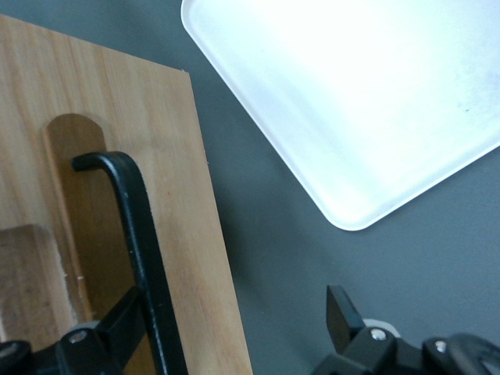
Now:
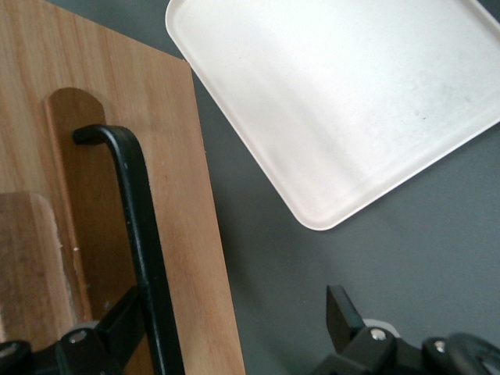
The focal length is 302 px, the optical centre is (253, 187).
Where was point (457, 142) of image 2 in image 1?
out of view
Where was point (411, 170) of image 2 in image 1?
[452, 166]
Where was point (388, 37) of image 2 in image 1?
[427, 23]
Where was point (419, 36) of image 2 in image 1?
[463, 21]
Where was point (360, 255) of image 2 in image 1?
[396, 256]
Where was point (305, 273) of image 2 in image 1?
[336, 274]
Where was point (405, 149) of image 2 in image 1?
[445, 144]
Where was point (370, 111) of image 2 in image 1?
[406, 104]
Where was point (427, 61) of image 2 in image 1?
[471, 48]
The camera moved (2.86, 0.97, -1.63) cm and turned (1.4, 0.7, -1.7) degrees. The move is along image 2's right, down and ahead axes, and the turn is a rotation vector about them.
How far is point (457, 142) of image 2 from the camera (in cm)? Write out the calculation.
In image 1: out of view, so can't triangulate
Estimated depth ≈ 29.8 cm
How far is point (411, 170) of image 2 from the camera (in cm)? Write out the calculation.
In image 1: (452, 166)
Lens distortion: small
Without the rotation = (452, 166) rotated by (-1.4, -0.7, 1.7) degrees = (447, 179)
Parallax in x = 447 − 411 = 36 px
Pixels from centre = 447 − 253 = 194 px
Depth = (focal length × move right − pixels from centre × move ahead) ÷ parallax = (302 × 2.86 − 194 × (-1.63)) ÷ 36 = (863.72 − (-316.22)) ÷ 36 = 1179.94 ÷ 36 = 32.8 cm
